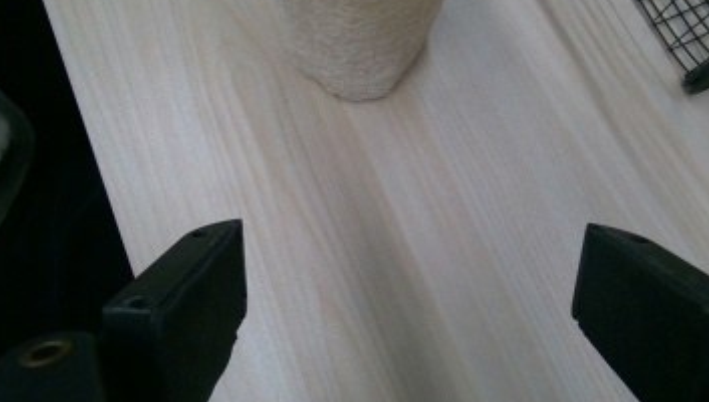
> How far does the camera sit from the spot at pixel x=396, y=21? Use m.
0.138
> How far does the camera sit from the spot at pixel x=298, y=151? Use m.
0.185
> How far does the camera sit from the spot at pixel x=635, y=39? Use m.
0.187
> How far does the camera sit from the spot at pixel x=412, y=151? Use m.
0.183
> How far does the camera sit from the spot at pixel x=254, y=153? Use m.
0.186
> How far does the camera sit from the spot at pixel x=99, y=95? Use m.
0.196
